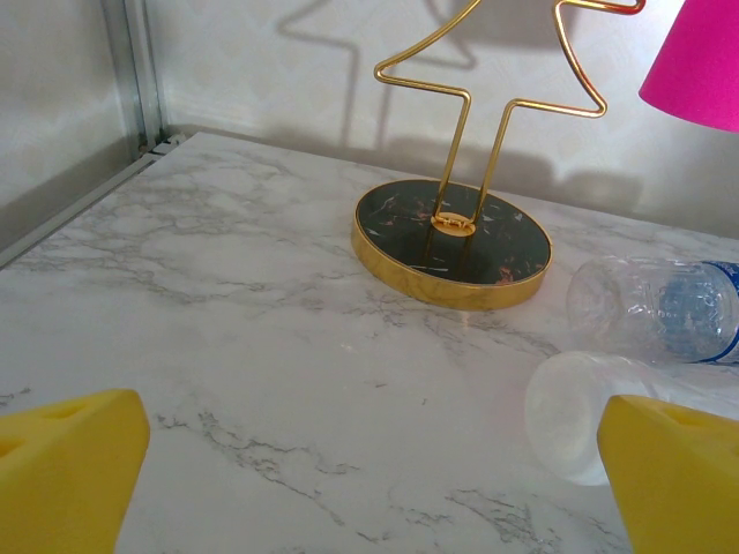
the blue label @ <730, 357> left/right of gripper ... right
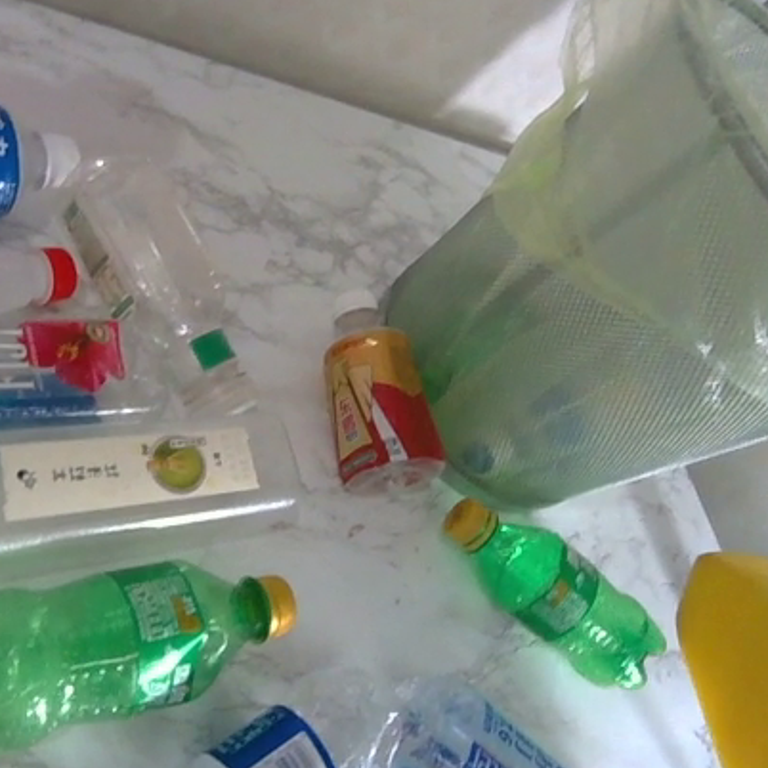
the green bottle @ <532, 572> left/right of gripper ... right
